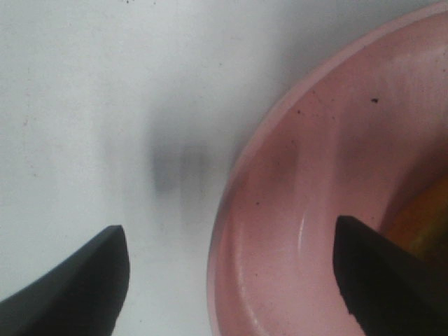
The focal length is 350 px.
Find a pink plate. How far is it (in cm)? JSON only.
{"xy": [294, 230], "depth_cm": 16.0}
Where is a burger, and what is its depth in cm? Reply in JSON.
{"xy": [428, 213], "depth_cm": 14.5}
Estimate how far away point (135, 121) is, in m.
0.137
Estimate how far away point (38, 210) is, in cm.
14.3
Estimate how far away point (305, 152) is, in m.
0.149
